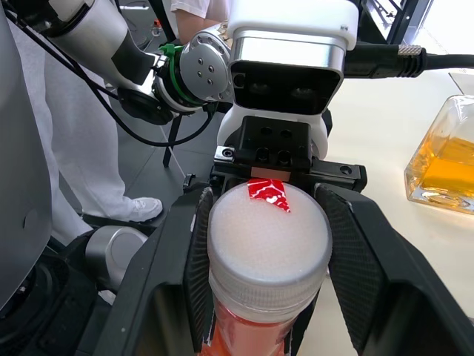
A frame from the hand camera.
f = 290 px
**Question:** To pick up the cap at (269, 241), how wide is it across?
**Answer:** 1.3 in

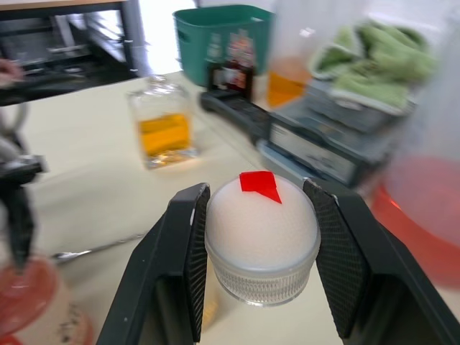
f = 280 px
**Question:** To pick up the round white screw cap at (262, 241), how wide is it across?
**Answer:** 1.3 in

